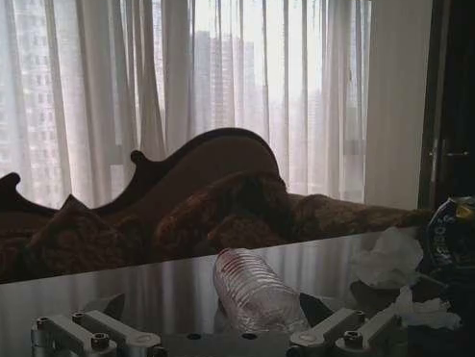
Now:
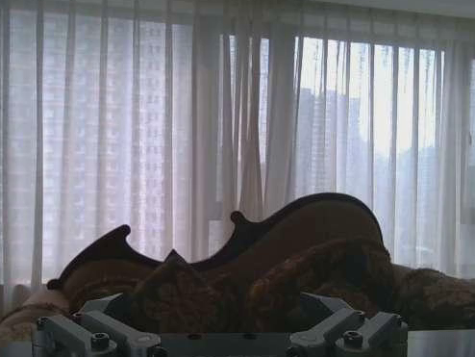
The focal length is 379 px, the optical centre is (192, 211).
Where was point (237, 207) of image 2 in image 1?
[137, 147]
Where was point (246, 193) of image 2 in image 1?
[146, 133]
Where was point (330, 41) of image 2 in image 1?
out of view
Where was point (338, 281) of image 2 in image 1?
[240, 212]
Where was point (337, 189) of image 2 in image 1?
[236, 125]
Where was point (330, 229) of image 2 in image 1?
[230, 164]
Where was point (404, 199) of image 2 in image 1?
[296, 134]
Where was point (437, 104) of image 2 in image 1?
[323, 41]
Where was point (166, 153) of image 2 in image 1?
[55, 92]
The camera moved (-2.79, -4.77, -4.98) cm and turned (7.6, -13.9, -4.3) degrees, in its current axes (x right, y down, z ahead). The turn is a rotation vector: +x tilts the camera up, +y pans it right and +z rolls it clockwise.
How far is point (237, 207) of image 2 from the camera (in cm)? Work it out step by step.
In image 1: (137, 147)
Lens distortion: small
Corrected for the turn = (137, 147) rotated by (-7.6, 13.9, 4.3) degrees = (233, 198)
Disparity in y = 198 - 207 = -9 px, too small to triangulate
Estimated depth ~ 245.6 cm
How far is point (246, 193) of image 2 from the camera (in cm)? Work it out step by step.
In image 1: (146, 133)
Lens distortion: small
Corrected for the turn = (146, 133) rotated by (-7.6, 13.9, 4.3) degrees = (242, 185)
Disparity in y = 185 - 193 = -8 px, too small to triangulate
Estimated depth ~ 246.1 cm
